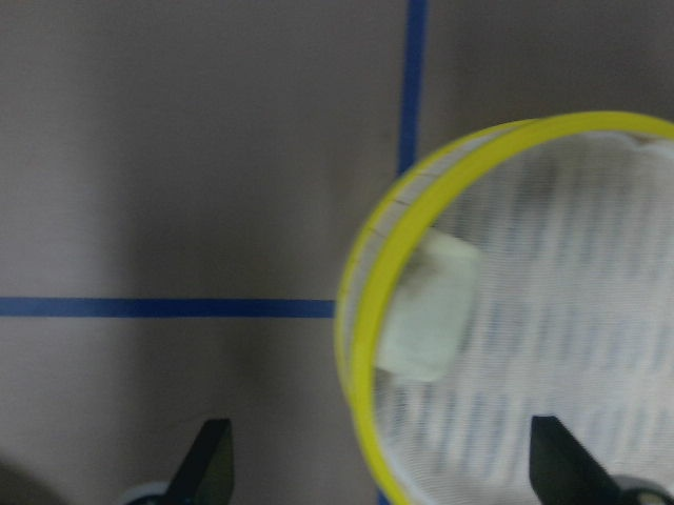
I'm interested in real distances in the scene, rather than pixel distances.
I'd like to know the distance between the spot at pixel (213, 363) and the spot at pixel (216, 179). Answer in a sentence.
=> From the spot at pixel (213, 363) to the spot at pixel (216, 179) it is 9.7 centimetres.
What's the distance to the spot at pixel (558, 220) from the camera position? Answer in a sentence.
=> From the lens, the spot at pixel (558, 220) is about 23.6 centimetres away.
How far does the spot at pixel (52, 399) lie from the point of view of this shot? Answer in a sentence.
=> Looking through the camera, the spot at pixel (52, 399) is about 25.1 centimetres away.
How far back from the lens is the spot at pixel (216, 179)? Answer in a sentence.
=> Looking through the camera, the spot at pixel (216, 179) is about 23.9 centimetres away.
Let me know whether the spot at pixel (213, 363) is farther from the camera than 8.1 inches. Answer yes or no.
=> Yes.
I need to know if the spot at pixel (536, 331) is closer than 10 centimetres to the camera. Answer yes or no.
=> No.
